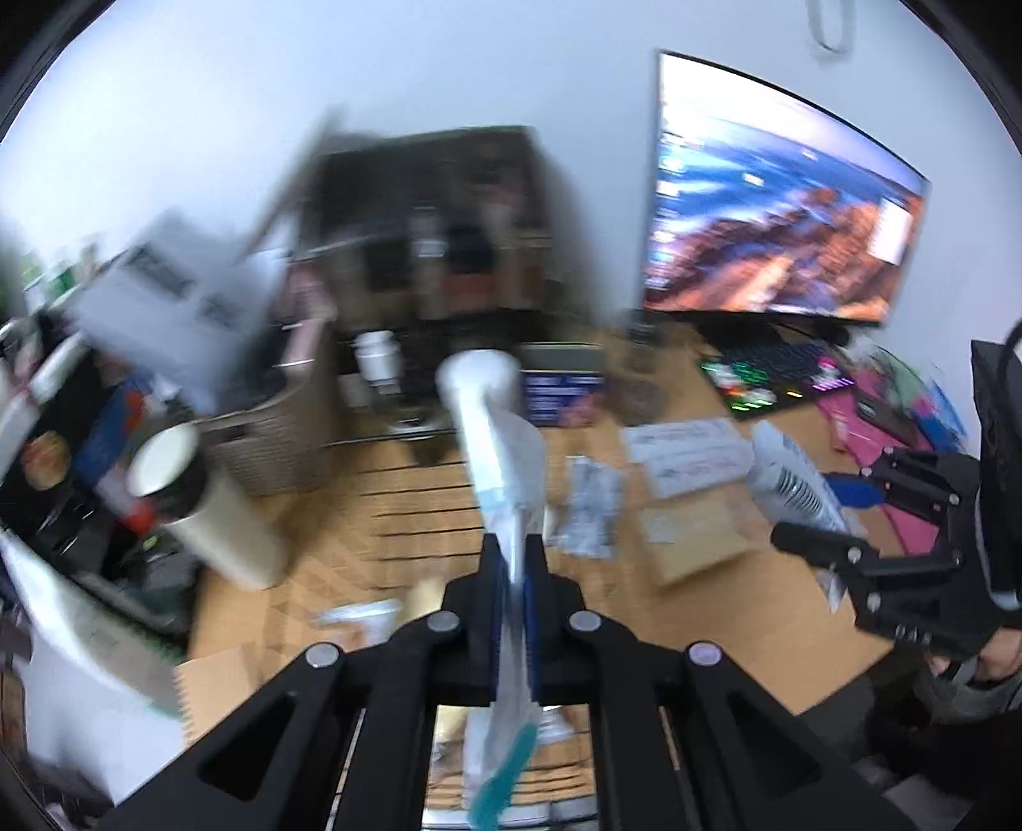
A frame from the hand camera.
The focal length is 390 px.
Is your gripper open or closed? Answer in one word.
Closed
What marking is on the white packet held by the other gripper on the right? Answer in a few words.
A black barcode
camera to the small silver packet at [589, 512] distance pls
Give it in inches. Answer in a sentence.
The small silver packet at [589, 512] has a depth from the camera of 13.4 inches.
What width must the gripper clear to close on the small silver packet at [589, 512] in inches? Answer in a sentence.
Side to side, the width of the small silver packet at [589, 512] is about 1.9 inches.
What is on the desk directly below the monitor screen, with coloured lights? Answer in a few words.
A keyboard
